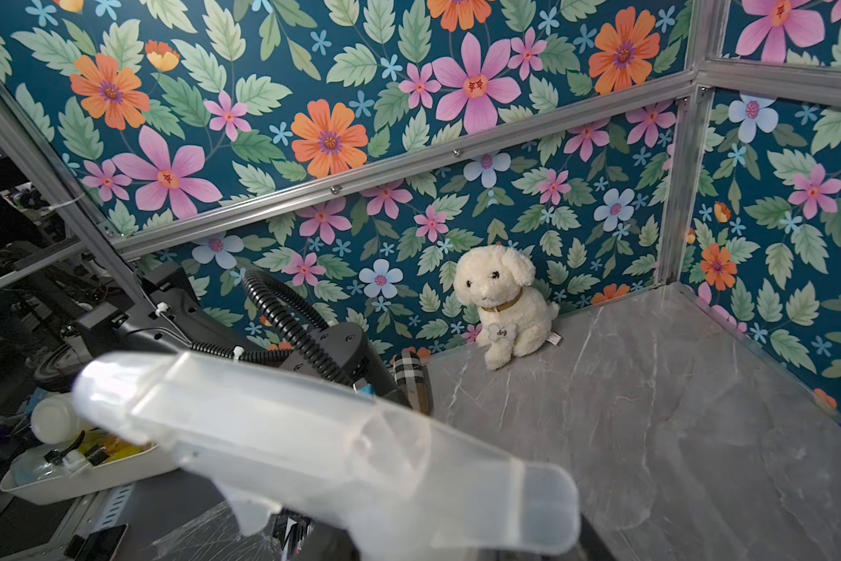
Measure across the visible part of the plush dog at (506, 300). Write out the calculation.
Physical size: about 22.0 cm
Edges: (481, 247), (530, 352)
Size in pixels = sqrt((530 - 481)^2 + (352 - 247)^2) = 116 px
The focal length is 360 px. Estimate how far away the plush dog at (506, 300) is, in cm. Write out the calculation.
Depth = focal length * physical size / size in pixels = 360 * 22.0 / 116 = 68.3 cm
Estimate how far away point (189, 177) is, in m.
0.57
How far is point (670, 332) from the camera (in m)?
0.70
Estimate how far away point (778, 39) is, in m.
0.49
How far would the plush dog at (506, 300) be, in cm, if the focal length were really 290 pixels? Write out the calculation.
Depth = focal length * physical size / size in pixels = 290 * 22.0 / 116 = 55.0 cm
